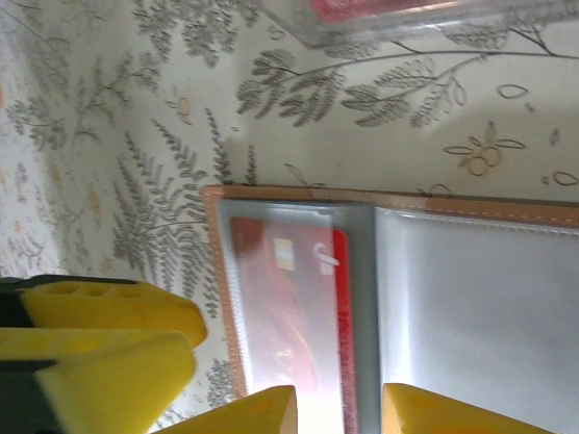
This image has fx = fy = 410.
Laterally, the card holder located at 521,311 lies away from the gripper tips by 4 centimeters to the right.
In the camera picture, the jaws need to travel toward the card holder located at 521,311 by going up.
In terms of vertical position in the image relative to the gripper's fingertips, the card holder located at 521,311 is further up.
